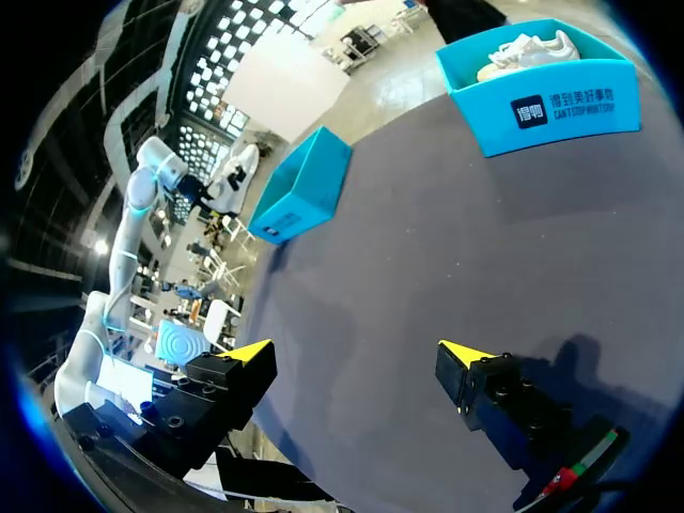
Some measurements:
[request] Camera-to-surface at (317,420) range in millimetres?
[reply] 361
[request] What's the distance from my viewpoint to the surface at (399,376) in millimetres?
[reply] 295
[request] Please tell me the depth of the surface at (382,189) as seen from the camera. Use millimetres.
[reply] 497
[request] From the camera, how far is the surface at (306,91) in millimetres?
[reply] 4387
